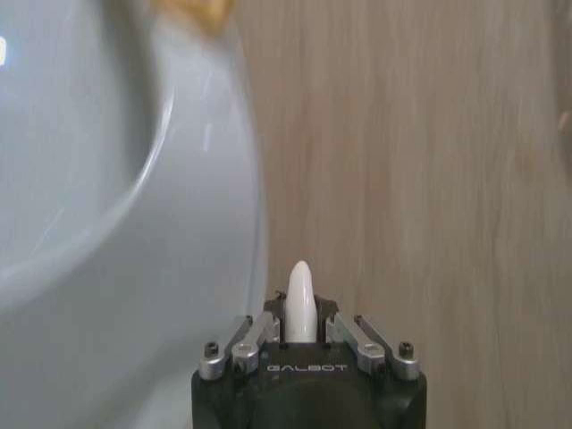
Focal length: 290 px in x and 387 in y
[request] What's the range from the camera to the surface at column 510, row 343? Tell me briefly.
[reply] Approximately 36.9 cm.
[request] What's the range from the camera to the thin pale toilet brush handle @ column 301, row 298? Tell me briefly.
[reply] Approximately 18.4 cm.
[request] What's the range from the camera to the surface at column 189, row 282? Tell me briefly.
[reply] Approximately 19.2 cm.
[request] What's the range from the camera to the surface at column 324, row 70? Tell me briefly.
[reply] Approximately 54.9 cm.
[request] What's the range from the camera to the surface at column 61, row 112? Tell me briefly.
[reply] Approximately 20.9 cm.
